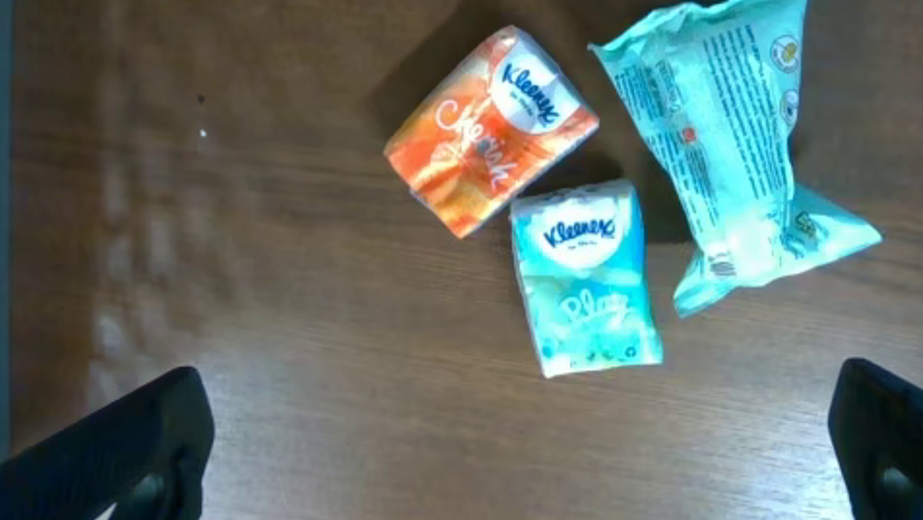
<question>the orange Kleenex pack near (505, 117), width</question>
<answer>about 0.053 m</answer>
<question>Check whether the width of the teal Kleenex pack near (576, 226) is under 0.1 m.</question>
<answer>yes</answer>
<question>Compute the depth of the teal Kleenex pack near (576, 226) in camera coordinates.</question>
<answer>about 0.251 m</answer>
<question>What is the maximum extent of the teal Kleenex pack near (576, 226)?</question>
<answer>about 0.076 m</answer>
